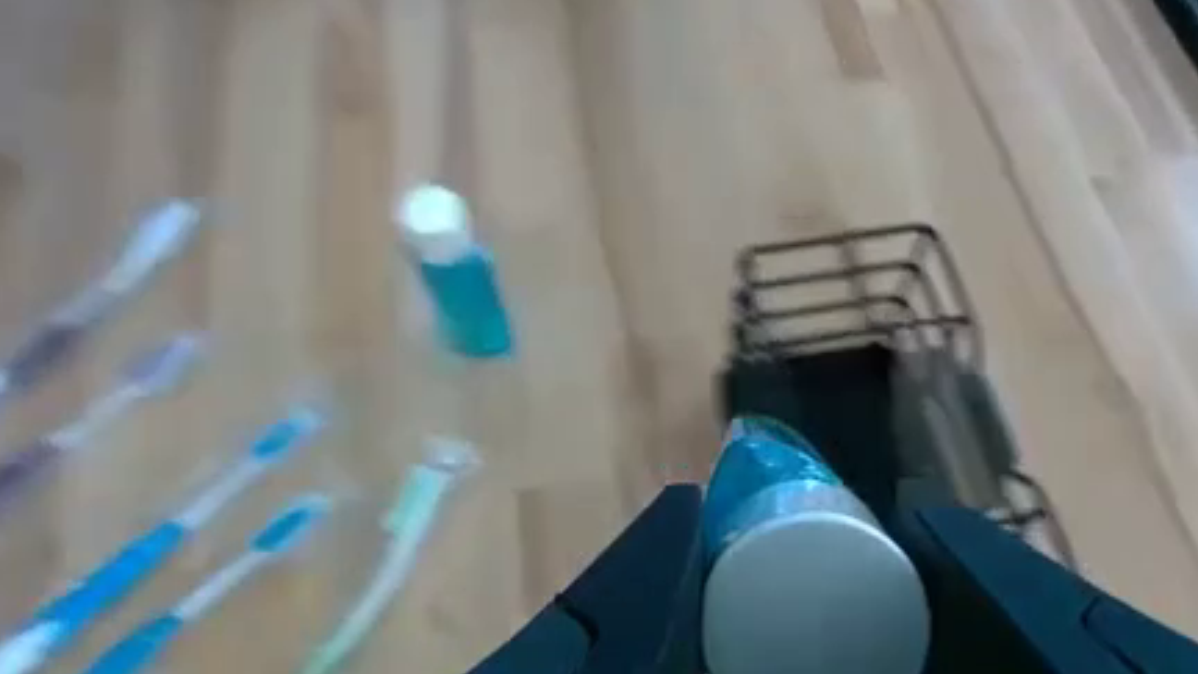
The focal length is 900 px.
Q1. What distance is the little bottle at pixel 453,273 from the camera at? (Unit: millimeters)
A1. The depth is 347mm.

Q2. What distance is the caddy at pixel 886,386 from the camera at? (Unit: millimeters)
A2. The depth is 382mm.

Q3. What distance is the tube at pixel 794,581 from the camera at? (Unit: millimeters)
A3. The depth is 83mm.

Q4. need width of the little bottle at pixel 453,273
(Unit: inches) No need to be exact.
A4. Probably around 1in.

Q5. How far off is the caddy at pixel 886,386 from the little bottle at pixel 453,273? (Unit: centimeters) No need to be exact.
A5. Somewhere around 18cm.

